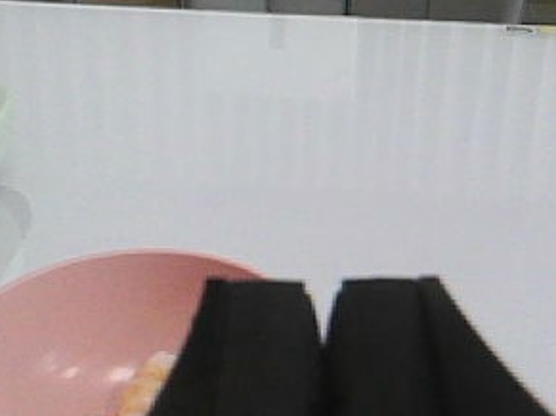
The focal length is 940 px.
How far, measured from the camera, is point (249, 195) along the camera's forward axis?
22.68 inches

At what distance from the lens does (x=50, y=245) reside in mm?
516

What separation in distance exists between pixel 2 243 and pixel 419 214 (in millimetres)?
236

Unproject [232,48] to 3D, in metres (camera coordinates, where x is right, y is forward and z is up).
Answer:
(-0.040, 0.811, 0.139)

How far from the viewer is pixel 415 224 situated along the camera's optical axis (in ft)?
1.813

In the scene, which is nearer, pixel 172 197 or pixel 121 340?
pixel 121 340

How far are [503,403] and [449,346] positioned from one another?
0.035 feet

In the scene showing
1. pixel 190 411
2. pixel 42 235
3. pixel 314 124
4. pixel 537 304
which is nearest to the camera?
pixel 190 411

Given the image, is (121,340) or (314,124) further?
(314,124)

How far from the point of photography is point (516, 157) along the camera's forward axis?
0.640 meters

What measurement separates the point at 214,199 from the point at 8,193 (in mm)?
121

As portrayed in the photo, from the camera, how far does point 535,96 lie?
74.5 centimetres

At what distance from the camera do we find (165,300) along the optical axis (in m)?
0.400

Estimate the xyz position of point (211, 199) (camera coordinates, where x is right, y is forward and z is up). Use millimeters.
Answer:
(-40, 570, 5)

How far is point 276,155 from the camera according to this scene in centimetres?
62.6

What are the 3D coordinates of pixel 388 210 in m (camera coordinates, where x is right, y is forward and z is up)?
(0.066, 0.565, -0.002)

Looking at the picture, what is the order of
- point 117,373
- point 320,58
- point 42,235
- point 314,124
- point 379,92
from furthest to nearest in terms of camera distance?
point 320,58 > point 379,92 > point 314,124 > point 42,235 > point 117,373

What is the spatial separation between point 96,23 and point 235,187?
347mm

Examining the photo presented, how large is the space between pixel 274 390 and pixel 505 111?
0.653 metres

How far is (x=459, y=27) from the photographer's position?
895mm

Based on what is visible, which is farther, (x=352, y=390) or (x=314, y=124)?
(x=314, y=124)

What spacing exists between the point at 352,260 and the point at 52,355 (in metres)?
0.186

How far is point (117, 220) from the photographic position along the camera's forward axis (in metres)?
0.544
